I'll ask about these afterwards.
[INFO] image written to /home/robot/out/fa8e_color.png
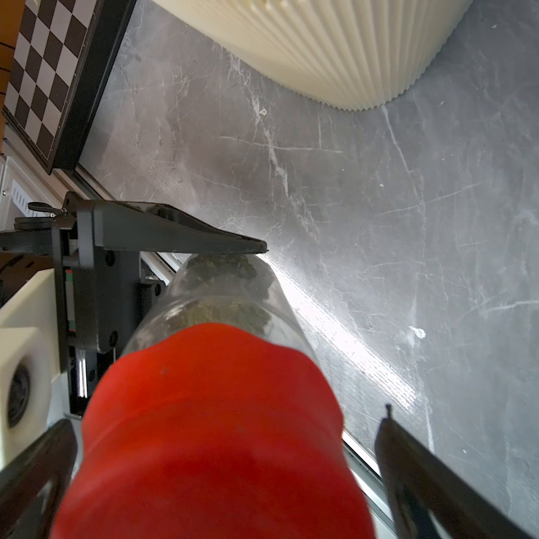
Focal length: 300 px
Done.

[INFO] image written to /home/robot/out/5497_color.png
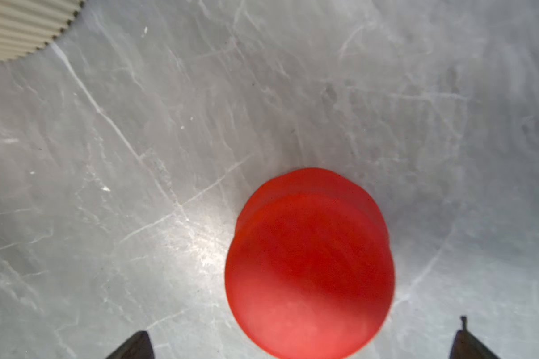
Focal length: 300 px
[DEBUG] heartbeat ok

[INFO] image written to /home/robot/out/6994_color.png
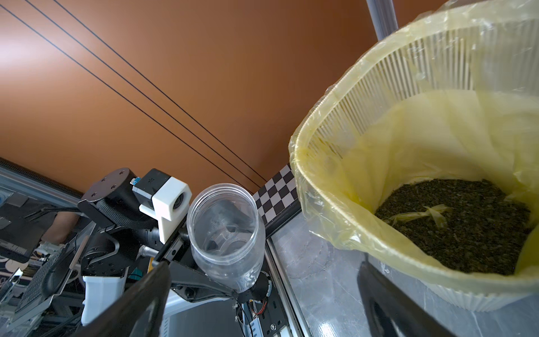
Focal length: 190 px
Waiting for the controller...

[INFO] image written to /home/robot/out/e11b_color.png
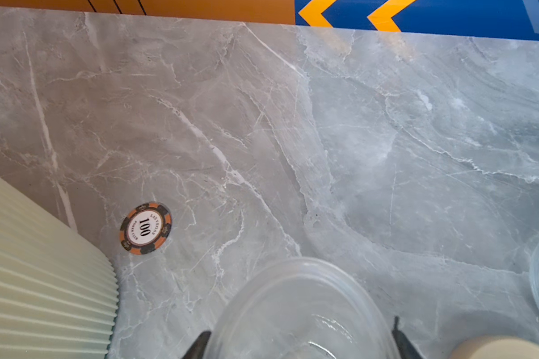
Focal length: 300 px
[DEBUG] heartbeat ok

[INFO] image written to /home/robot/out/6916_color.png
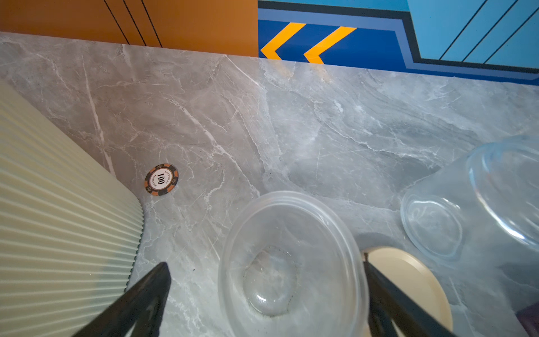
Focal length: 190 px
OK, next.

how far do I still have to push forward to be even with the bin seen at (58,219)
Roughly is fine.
24 millimetres
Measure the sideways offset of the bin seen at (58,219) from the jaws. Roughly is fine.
124 millimetres to the left
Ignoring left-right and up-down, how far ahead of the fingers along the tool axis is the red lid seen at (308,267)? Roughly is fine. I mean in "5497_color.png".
21 millimetres
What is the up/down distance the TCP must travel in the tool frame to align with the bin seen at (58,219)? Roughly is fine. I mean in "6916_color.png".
10 millimetres up
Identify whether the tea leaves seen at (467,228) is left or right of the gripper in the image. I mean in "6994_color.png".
right
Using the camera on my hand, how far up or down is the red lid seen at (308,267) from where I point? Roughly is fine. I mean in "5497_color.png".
11 millimetres up
